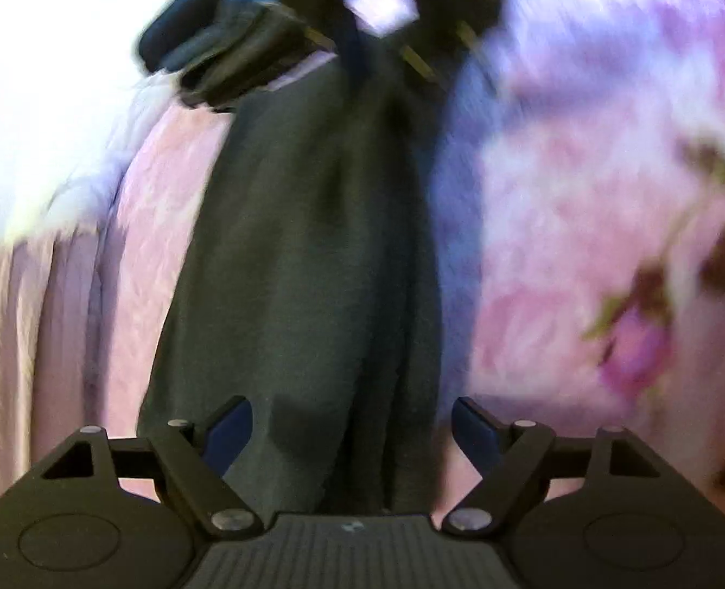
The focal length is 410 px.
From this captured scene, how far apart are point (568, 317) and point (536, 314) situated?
0.042ft

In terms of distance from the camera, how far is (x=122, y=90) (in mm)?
554

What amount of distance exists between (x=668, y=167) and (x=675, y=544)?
0.136 m

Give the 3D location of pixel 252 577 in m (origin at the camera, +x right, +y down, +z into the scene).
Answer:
(-0.016, 0.041, 0.047)

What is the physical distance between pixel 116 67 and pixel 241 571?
763 mm

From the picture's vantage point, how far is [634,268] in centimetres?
12.2

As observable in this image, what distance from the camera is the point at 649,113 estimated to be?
12.7 centimetres

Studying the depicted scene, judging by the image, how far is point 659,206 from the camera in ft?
0.391

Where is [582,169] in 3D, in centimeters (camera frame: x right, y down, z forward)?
(9.1, -5.3, 14.5)

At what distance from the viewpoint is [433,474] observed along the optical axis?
0.146m

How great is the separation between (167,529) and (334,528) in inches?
1.14

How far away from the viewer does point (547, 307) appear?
14.2cm

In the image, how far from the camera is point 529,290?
149mm

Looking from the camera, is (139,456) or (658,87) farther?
(658,87)

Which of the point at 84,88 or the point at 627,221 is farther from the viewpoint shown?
the point at 84,88

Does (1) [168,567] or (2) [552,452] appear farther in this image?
(2) [552,452]

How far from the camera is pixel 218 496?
67mm
